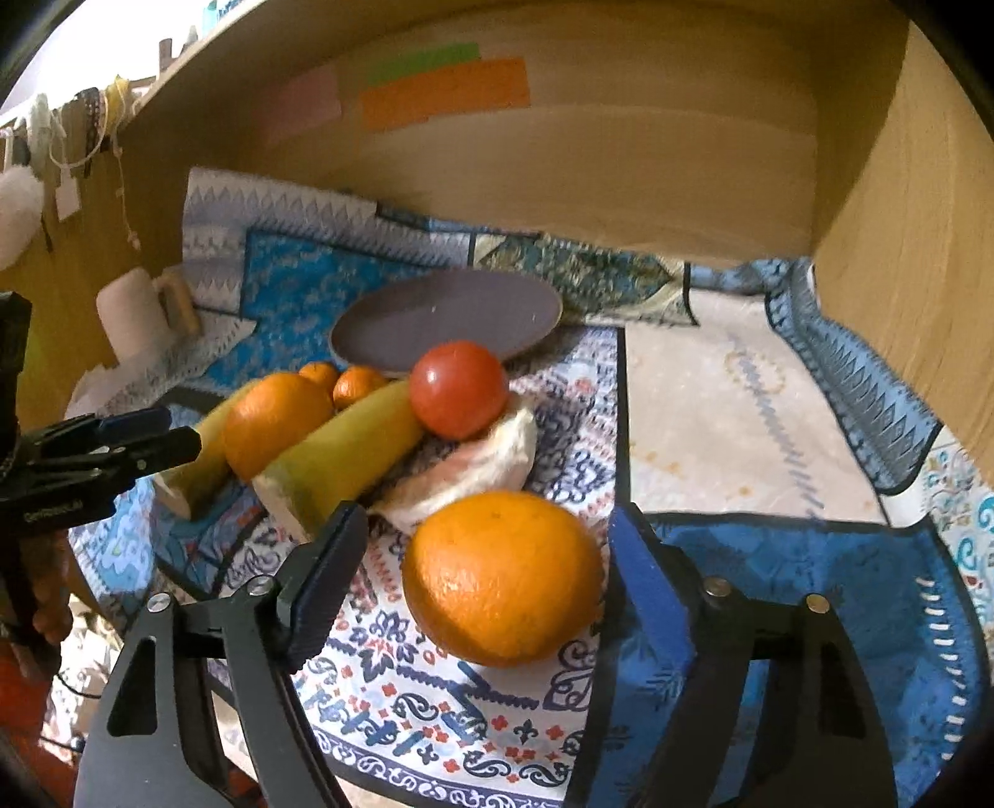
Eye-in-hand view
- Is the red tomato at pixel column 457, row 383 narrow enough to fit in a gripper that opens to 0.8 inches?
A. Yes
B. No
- B
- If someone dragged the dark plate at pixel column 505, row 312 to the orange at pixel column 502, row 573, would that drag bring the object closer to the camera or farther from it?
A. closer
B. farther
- A
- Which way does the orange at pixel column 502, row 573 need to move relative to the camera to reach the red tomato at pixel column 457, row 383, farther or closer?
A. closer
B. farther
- B
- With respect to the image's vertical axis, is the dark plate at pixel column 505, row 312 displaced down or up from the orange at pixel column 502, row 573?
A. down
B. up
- B
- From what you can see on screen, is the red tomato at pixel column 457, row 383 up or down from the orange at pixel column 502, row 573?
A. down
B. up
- B
